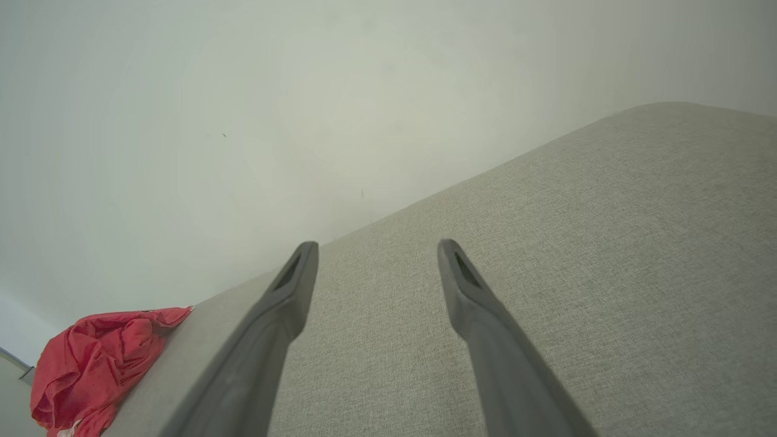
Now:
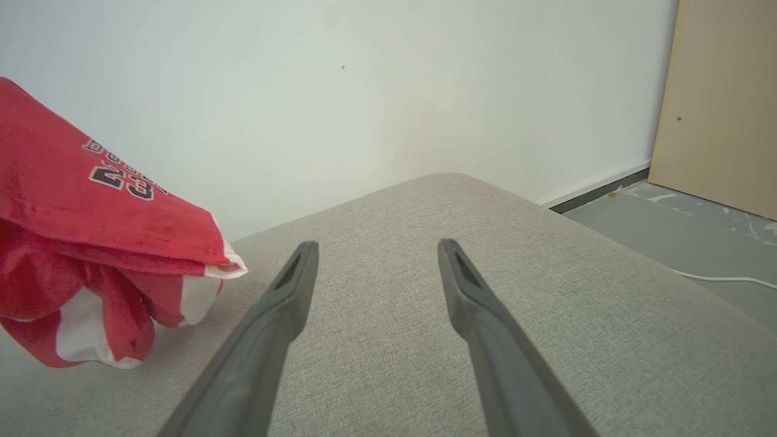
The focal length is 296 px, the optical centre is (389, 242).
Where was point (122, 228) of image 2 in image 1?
moved
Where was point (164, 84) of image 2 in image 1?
[329, 68]
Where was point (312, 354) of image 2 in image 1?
[553, 331]
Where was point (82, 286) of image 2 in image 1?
moved
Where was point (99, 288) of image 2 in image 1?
moved
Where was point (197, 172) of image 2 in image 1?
[362, 150]
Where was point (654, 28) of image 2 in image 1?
out of view
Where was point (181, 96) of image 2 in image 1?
[343, 77]
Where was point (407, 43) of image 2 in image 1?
out of view
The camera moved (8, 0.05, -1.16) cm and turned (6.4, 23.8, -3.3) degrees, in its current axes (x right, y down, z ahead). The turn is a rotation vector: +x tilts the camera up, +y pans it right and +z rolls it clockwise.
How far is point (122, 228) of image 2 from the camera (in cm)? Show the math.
Match in image 1: it moved, so can't triangulate
Depth ≈ 17.8 cm
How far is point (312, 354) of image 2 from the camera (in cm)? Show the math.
Match in image 1: (553, 331)
Lens distortion: small
Corrected for the turn = (553, 331) rotated by (-6.4, -23.8, 3.3) degrees = (413, 361)
Disparity in x = 413 − 312 = 101 px
Pixels from centre = 413 − 389 = 24 px
Depth = (focal length × move right − pixels from centre × move ahead) / disparity = (296 × 8 − 24 × (-1.16)) / 101 = (2368 − (-27.84)) / 101 = 2395.84 / 101 = 23.7 cm
